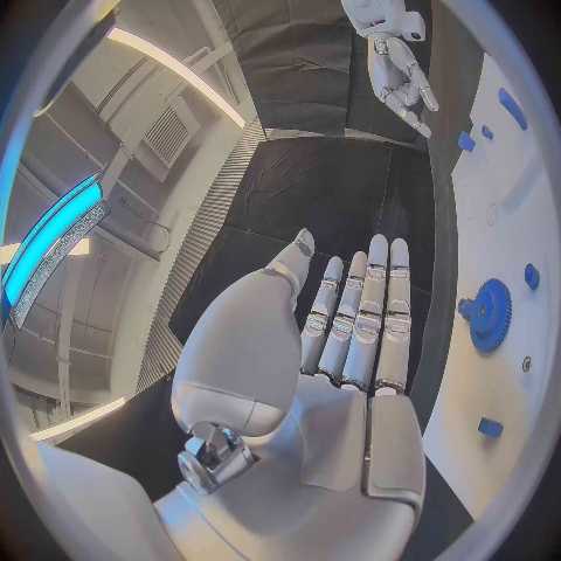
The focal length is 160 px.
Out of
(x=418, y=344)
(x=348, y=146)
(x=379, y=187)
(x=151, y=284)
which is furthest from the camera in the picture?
(x=151, y=284)

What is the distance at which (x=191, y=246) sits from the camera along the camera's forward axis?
51.50 inches

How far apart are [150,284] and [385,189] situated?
2.195 metres

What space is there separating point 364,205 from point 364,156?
35.5 cm

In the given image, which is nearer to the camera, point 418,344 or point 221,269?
point 418,344

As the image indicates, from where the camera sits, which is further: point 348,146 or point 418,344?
point 348,146

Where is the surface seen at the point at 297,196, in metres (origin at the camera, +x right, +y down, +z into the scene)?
(0.091, -0.426, 0.927)

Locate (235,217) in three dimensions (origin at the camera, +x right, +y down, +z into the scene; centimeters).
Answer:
(-34.4, -37.6, 108.5)

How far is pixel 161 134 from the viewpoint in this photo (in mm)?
1256

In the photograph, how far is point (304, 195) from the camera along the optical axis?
91.0 cm

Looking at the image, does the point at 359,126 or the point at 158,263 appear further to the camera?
the point at 158,263

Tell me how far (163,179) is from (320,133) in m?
1.951

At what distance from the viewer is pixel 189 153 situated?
1.726 metres

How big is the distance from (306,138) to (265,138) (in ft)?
1.473

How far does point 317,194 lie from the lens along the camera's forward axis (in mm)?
880

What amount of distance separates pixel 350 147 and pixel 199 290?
51.59 inches

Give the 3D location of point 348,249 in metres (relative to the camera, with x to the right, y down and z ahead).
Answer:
(0.327, -0.131, 0.737)

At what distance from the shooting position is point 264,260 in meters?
0.893

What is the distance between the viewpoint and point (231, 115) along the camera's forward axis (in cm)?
128.0

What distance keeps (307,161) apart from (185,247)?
1235 millimetres

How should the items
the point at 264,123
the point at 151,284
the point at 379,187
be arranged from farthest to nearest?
the point at 151,284
the point at 264,123
the point at 379,187

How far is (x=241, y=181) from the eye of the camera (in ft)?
3.863

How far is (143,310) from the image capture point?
134.0cm
